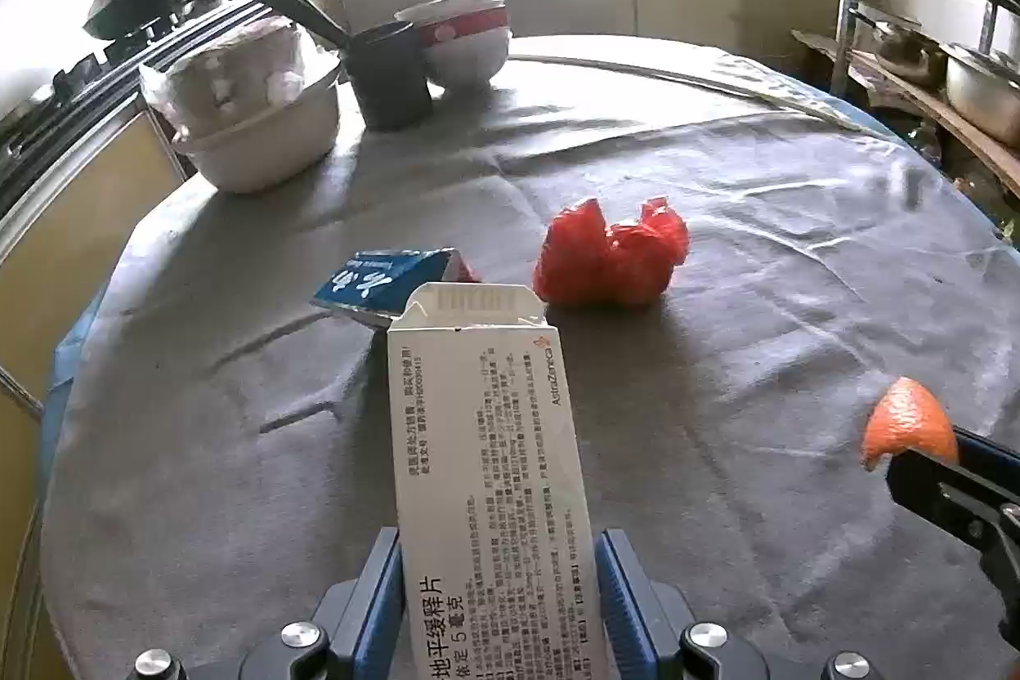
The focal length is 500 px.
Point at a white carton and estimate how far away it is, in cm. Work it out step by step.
Pixel: (495, 498)
Endpoints: (396, 516), (585, 493)
Apparent size = sqrt((585 - 396)**2 + (516 - 493)**2) = 190 px
Real size ~ 4.6 cm
Depth = focal length * real size / apparent size = 500 * 4.6 / 190 = 12.1 cm
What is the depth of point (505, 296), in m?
0.14
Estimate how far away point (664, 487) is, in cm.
20.6
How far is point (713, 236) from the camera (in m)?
0.29
